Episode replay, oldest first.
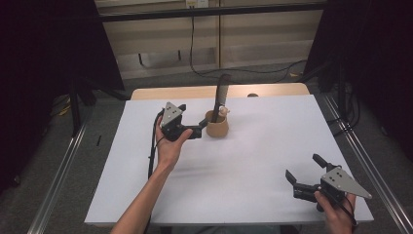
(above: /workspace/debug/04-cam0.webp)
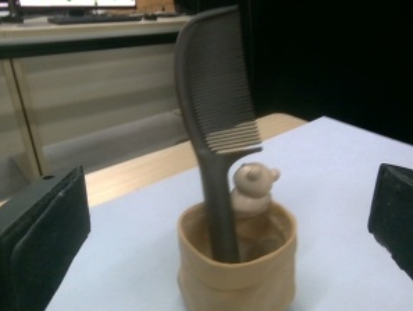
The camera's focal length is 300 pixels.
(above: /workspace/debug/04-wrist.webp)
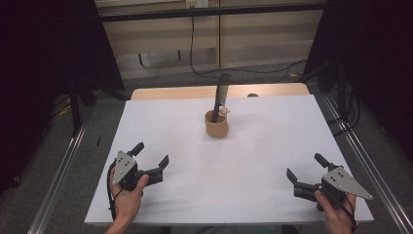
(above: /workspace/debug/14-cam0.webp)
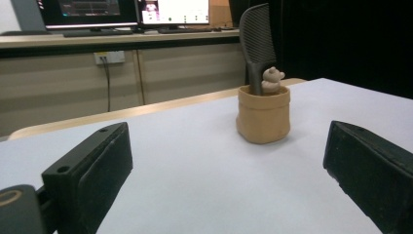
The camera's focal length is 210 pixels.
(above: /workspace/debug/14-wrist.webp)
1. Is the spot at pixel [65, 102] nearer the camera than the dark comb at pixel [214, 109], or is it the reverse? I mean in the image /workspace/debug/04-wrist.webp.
The dark comb at pixel [214, 109]
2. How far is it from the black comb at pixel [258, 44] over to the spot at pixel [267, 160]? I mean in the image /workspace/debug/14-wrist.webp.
About 18 centimeters
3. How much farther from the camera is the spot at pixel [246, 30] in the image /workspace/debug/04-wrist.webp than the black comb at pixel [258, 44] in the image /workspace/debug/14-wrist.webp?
96 centimeters
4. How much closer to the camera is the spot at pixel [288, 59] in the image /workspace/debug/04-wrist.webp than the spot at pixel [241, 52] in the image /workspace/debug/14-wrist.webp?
56 centimeters
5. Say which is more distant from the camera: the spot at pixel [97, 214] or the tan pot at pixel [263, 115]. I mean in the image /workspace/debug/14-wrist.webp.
The tan pot at pixel [263, 115]
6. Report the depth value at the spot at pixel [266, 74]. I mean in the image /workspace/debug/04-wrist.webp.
About 138 centimeters
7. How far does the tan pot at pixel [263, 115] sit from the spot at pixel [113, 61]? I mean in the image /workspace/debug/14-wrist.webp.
About 123 centimeters
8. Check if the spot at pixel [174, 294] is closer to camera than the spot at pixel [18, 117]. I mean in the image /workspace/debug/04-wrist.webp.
Yes
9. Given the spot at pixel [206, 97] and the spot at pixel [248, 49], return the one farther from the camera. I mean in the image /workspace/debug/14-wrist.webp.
The spot at pixel [206, 97]
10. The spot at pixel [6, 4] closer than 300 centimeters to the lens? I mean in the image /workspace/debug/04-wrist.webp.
Yes
